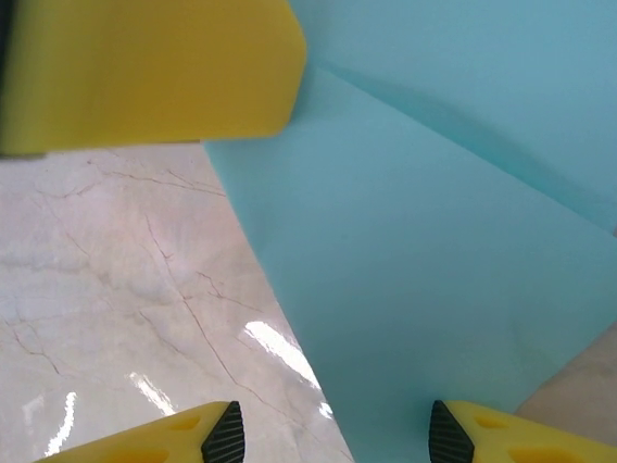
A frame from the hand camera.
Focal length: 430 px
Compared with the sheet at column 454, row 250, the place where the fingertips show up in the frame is lower.
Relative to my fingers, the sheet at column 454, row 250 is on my right.
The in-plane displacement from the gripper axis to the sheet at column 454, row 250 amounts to 0.026 m right and 0.034 m up.
